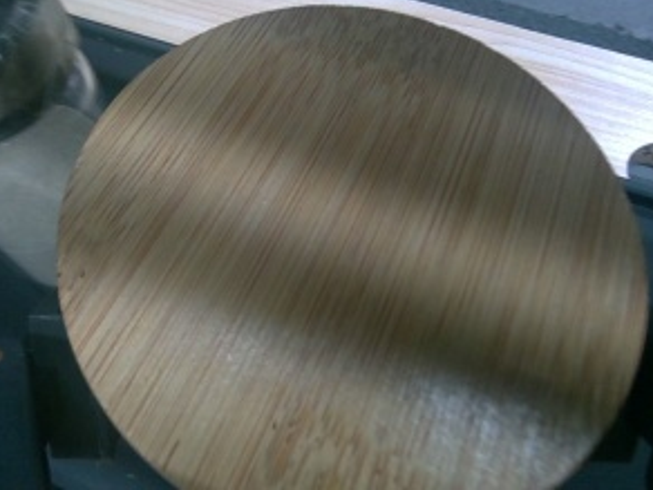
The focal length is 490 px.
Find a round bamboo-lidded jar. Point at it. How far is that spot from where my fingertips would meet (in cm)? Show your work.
Where the fingertips would meet: pixel (314, 258), depth ≈ 11.2 cm
Round bamboo-lidded jar: pixel (352, 256), depth ≈ 6.8 cm
Forward = object depth - fingertip depth = 6.8 - 11.2 = -4.4 cm
Right of the fingertips ≈ 0.2 cm
Down from the fingertips ≈ -0.4 cm
Distance = √(forward² + right² + down²) = √((-4.4)² + 0.2² + (-0.4)²) = 4.4 cm
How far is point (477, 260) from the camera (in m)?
0.07
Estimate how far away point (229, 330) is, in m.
0.06
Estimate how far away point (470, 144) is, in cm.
7.5
